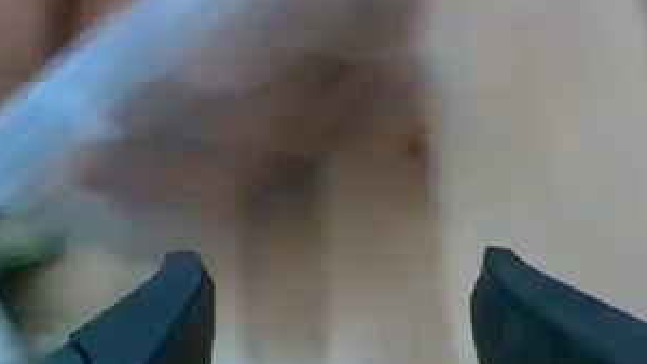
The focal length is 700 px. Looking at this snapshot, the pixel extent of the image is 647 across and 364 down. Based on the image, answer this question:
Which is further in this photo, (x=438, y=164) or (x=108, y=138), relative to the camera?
(x=438, y=164)

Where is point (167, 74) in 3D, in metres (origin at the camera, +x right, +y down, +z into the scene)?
(-0.035, -0.024, 0.155)

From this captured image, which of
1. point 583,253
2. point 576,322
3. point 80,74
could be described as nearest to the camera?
point 576,322

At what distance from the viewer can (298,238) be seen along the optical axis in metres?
0.28

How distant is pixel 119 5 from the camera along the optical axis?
0.612 ft

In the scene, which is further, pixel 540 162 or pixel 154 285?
pixel 540 162

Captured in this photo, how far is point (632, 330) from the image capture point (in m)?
0.08

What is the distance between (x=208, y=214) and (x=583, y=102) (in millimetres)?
157

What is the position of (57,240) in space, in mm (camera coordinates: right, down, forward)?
(-115, 25, 295)

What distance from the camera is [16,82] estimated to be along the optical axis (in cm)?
18.3

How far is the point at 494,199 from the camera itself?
0.891 ft

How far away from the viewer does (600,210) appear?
263mm

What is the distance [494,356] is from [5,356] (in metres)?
0.20

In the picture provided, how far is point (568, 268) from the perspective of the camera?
0.845ft

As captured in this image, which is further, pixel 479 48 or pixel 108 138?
pixel 479 48

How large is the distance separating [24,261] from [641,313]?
0.776 feet

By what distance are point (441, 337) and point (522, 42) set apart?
0.13 m

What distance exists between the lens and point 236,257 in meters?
0.28

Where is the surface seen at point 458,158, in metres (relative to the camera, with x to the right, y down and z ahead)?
(0.053, -0.010, 0.280)

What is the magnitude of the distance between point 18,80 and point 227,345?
132 mm

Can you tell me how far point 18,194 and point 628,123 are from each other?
0.22m

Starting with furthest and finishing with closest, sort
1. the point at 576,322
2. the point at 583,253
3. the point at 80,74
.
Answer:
the point at 583,253, the point at 80,74, the point at 576,322

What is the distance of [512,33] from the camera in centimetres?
29.7
